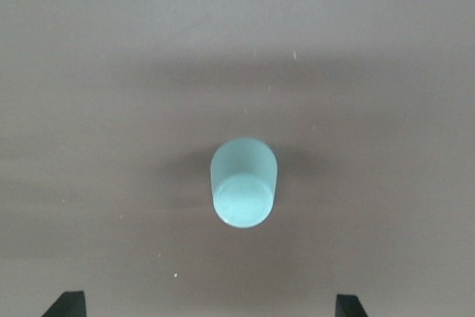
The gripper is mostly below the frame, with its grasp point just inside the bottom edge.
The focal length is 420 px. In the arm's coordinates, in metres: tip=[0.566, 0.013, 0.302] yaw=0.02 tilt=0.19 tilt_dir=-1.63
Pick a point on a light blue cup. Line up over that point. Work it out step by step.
Light blue cup: pixel (244, 164)
Going straight down, the gripper lands at: (234, 120)
Gap right in the image: about 0.010 m
Gap up in the image: about -0.030 m
Image right, in the arm's axes = (cos(yaw), sin(yaw)) = (cos(0.02), sin(0.02)) = (1.000, 0.020)
Image up, in the arm's axes = (-sin(yaw), cos(yaw)) = (-0.020, 1.000)
Move = gap right * image right + gap up * image up = 0.010 * (1.000, 0.020) + (-0.030) * (-0.020, 1.000) = (0.011, -0.030) m
Goal = tip + move = (0.566, 0.013) + (0.011, -0.030) = (0.577, -0.017) m
Length of the move = sqrt(0.011^2 + (-0.030)^2) = 0.032 m
Already lined up (within 0.02 m)? 0.032 >= 0.02, so no
